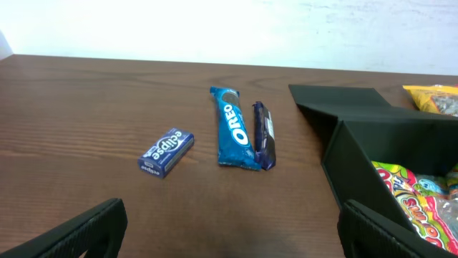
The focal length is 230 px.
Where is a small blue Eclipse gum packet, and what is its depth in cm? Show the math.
Location: (159, 158)
Edge pixels: (147, 172), (184, 131)
Apparent size = sqrt((184 - 147)^2 + (172 - 131)^2) = 55 px
Actual size: about 7.7 cm
Depth = focal length * actual size / apparent size = 230 * 7.7 / 55 = 32.2 cm
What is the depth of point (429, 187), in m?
0.291
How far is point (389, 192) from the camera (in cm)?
20.5
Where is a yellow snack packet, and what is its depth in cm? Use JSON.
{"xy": [434, 97], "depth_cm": 44.7}
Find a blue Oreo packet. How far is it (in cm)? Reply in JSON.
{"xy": [236, 153], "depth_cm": 30.0}
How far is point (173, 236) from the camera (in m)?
0.242
